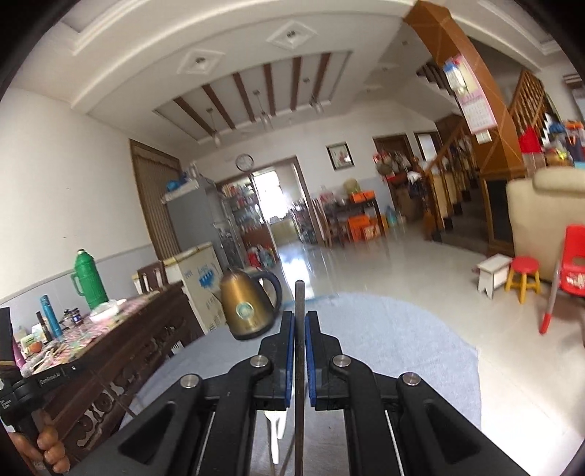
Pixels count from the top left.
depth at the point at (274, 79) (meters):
2.39
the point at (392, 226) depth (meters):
4.45
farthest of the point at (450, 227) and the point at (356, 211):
point at (356, 211)
